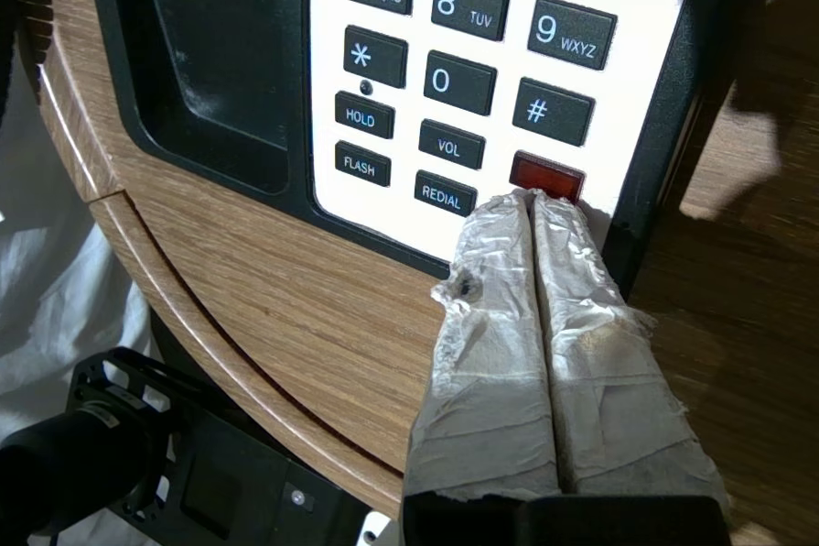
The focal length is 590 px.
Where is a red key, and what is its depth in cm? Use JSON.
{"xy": [546, 175], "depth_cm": 12.0}
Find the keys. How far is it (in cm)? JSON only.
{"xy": [459, 84], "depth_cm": 11.8}
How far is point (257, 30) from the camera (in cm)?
14.3
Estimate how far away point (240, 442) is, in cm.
45.1
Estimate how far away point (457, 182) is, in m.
0.13
